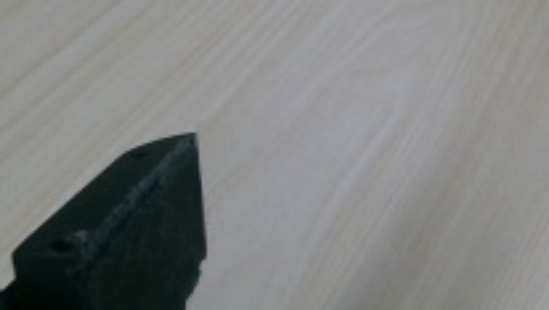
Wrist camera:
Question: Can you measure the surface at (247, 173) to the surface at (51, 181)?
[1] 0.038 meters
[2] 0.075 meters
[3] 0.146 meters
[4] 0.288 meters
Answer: 2

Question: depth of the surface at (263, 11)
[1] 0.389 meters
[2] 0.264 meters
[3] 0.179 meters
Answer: 2

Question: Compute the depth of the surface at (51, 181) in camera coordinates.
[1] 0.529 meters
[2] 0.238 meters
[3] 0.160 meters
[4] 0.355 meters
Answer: 2

